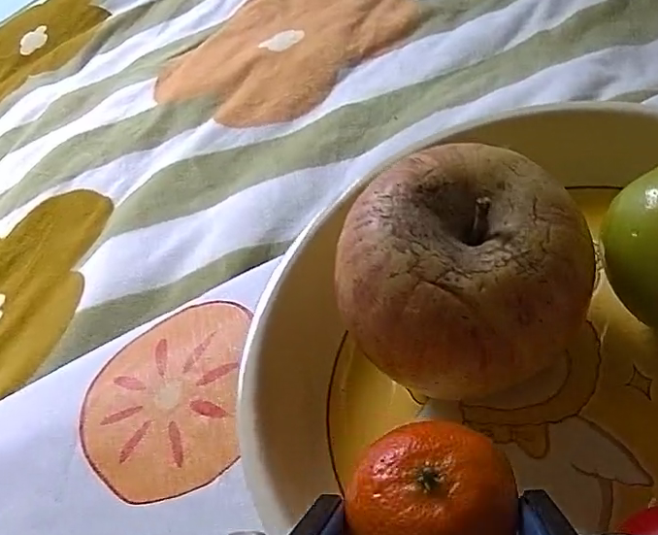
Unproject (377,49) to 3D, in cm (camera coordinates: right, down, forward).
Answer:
(4.4, -22.0, 70.7)

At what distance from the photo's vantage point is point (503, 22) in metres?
0.676

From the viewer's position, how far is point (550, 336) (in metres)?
0.176

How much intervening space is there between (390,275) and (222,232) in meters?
0.415

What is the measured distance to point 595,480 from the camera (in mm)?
185

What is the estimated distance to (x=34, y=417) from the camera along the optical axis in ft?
0.909

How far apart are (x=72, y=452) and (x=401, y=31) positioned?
1.900 feet

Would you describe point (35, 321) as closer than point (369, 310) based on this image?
No

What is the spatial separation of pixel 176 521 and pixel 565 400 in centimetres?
13.1

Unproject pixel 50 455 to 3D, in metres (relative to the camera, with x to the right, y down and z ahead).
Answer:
(-0.110, 0.069, 0.260)

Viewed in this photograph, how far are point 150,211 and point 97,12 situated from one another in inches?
19.79

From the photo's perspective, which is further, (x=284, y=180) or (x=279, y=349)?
(x=284, y=180)

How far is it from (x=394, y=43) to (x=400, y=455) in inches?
24.77

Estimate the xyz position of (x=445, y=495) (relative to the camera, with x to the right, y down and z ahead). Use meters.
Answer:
(0.021, 0.042, 0.129)

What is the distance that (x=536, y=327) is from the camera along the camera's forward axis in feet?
0.570

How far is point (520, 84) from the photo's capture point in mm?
592

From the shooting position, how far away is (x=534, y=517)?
0.120 m

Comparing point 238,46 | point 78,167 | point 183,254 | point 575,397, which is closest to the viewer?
point 575,397

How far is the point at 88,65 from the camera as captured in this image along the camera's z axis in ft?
2.899

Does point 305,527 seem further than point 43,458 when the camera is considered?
No

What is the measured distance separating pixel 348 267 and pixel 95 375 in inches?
5.65

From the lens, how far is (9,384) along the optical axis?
21.21 inches

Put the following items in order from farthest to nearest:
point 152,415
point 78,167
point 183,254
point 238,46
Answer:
point 238,46, point 78,167, point 183,254, point 152,415
